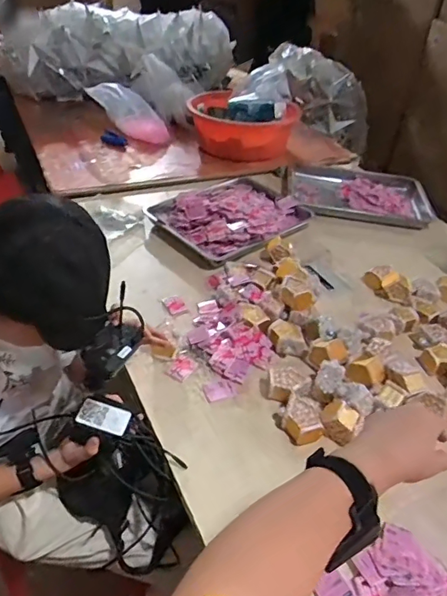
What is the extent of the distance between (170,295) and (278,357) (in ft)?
1.023

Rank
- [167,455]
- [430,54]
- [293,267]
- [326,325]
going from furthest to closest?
[430,54] > [293,267] > [326,325] > [167,455]

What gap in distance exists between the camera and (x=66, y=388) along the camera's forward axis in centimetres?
102.4

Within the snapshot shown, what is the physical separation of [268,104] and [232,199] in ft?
1.940

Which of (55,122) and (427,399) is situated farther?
(55,122)

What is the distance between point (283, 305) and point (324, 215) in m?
0.493

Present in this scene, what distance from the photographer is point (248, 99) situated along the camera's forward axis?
1833mm

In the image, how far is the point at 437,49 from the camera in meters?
2.330

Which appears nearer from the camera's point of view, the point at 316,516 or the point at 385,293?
the point at 316,516

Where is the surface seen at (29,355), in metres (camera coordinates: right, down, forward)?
(-0.372, 0.110, 0.891)

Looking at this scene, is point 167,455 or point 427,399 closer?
point 167,455

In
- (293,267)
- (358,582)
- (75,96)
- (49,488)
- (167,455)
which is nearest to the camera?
(358,582)

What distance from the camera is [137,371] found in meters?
0.937

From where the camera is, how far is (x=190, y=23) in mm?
2148

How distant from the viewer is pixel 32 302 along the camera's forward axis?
0.626m

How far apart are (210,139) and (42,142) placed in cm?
100.5

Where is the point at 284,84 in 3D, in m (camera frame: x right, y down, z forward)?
(0.237, -0.824, 1.799)

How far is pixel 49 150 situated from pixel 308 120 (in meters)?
1.327

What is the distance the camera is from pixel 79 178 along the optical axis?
1.534 m

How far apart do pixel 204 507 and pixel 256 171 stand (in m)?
1.071

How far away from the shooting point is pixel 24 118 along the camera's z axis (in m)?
2.163

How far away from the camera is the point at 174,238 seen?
1.300 meters

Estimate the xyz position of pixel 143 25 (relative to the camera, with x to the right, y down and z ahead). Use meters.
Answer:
(-0.357, -1.213, 2.072)
